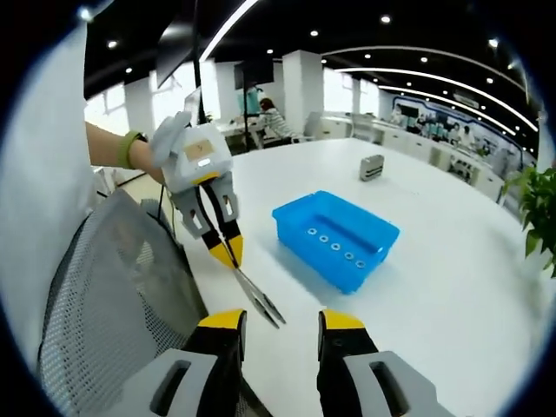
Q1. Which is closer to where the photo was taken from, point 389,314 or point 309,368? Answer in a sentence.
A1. Of point 309,368 and point 389,314, the one nearer the lens is point 309,368.

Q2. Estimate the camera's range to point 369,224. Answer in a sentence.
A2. From where the picture was taken, point 369,224 is about 0.27m away.

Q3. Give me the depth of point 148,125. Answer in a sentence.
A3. The camera is separated from point 148,125 by 2.90m.

